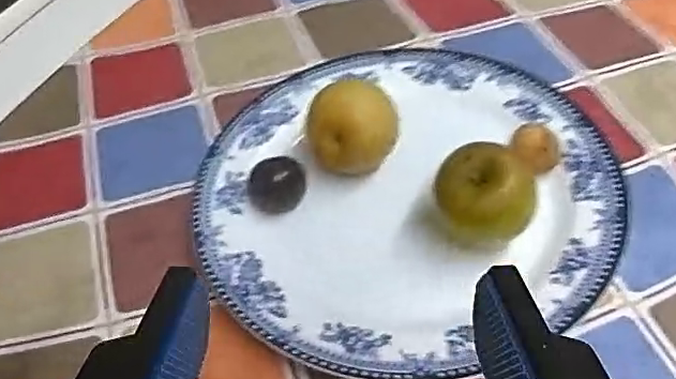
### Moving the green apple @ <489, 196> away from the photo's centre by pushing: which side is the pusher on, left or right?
left

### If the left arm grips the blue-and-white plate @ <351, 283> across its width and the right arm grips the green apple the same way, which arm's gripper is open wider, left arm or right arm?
left arm

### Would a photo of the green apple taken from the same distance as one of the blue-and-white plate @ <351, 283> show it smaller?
yes

